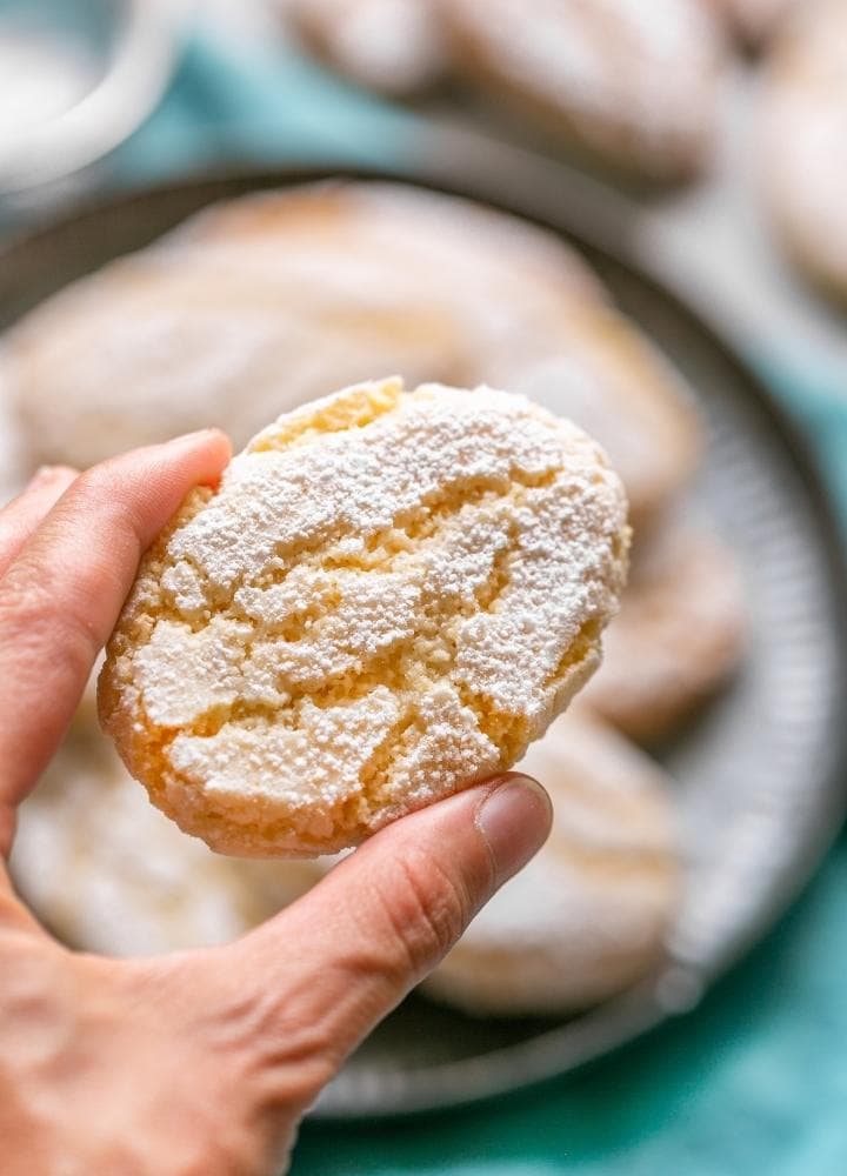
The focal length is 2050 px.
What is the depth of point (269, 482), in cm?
26.8
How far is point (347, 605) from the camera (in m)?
0.264
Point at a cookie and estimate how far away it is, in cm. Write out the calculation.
Pixel: (365, 616)
Opposite edges: (139, 779), (594, 447)
Span in the image = √((594 − 139)² + (779 − 447)²) = 563 px
Physical span ≈ 7.3 cm
Depth = focal length × physical span / span in the image = 2050 × 7.3 / 563 = 26.6 cm
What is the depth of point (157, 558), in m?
0.268
